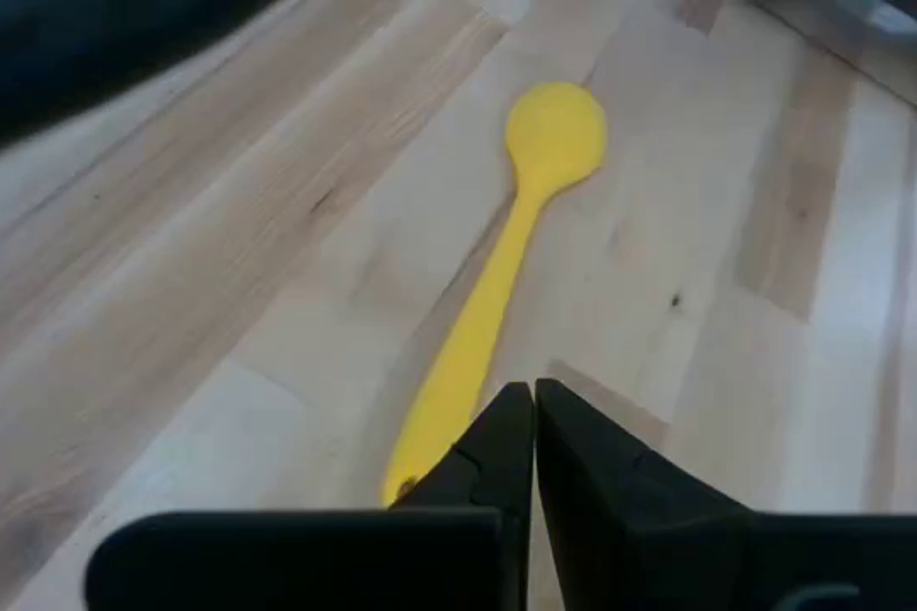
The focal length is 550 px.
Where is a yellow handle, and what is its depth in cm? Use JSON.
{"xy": [438, 416], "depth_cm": 16.7}
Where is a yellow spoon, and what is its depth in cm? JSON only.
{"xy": [556, 129], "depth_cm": 23.2}
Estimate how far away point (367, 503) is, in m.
0.155
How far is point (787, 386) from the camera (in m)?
0.209
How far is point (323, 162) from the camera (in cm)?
20.2
